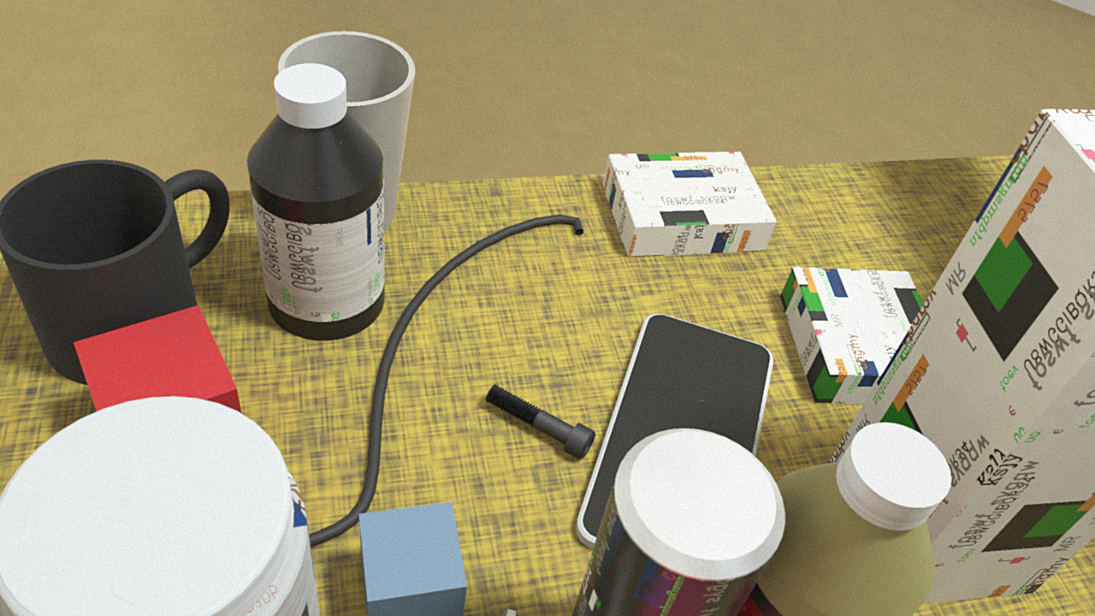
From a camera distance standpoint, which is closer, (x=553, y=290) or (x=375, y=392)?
(x=375, y=392)

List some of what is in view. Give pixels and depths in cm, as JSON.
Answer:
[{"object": "bottle", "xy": [856, 530], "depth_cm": 28.1}]

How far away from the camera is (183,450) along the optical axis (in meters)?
0.250

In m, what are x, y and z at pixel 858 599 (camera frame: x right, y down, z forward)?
(0.097, 0.090, 0.286)

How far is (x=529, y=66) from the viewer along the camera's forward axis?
185.1cm

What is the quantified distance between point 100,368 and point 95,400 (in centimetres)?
1.7

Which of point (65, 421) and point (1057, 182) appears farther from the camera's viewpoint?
point (65, 421)

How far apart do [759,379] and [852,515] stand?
204 mm

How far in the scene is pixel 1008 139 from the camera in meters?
1.877

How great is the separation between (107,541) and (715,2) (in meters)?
2.108

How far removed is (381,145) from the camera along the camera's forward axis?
48.1 centimetres

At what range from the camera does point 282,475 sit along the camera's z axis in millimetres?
249

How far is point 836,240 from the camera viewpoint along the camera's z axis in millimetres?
581

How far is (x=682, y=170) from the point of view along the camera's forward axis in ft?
1.869

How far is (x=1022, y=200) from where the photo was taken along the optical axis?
1.023 feet

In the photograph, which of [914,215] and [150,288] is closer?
[150,288]

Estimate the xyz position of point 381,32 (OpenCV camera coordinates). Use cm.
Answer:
(-33.6, -56.0, 187.2)

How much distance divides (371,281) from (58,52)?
5.049 feet
